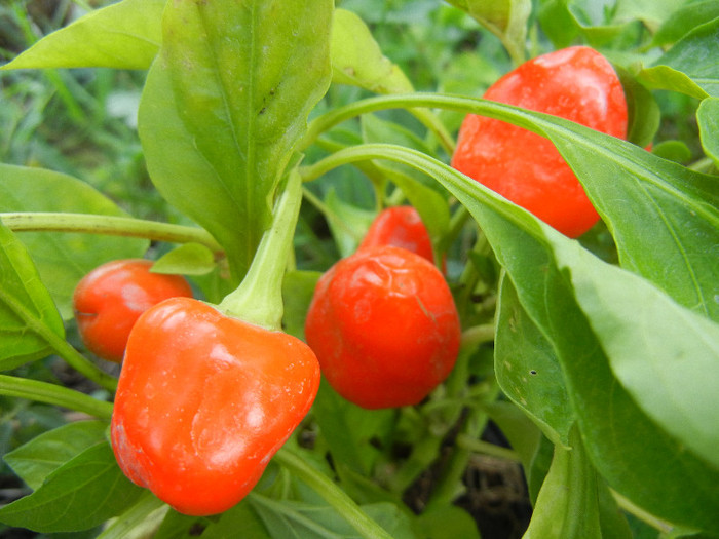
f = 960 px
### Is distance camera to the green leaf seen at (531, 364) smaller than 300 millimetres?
Yes

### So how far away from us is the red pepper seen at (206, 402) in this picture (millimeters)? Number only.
128

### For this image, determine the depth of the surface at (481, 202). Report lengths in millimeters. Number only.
148

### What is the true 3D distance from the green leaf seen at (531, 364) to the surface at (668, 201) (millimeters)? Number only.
33

